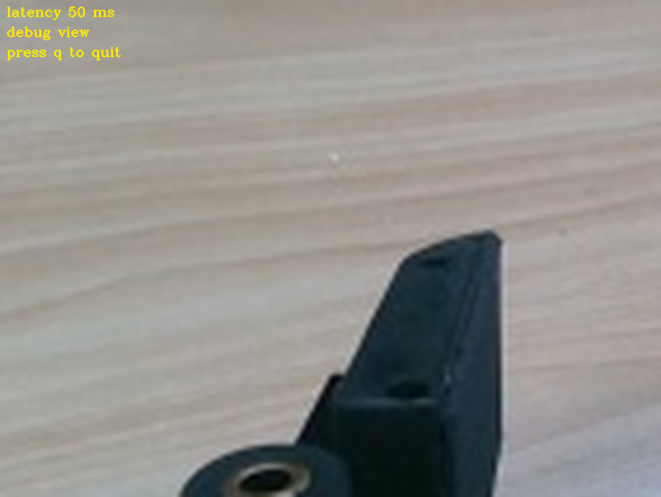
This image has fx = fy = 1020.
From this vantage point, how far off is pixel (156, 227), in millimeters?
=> 258 mm
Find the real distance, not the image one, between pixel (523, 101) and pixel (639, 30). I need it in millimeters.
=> 59 mm
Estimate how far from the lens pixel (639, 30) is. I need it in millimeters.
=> 320 mm
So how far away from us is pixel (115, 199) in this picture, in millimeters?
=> 264 mm
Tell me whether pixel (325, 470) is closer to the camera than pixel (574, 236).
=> Yes
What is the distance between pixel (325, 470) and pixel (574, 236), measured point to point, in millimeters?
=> 196 mm
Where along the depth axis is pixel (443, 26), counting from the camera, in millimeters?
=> 317 mm
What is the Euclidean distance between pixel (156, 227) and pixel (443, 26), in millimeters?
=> 115 mm
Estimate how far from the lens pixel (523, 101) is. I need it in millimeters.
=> 293 mm
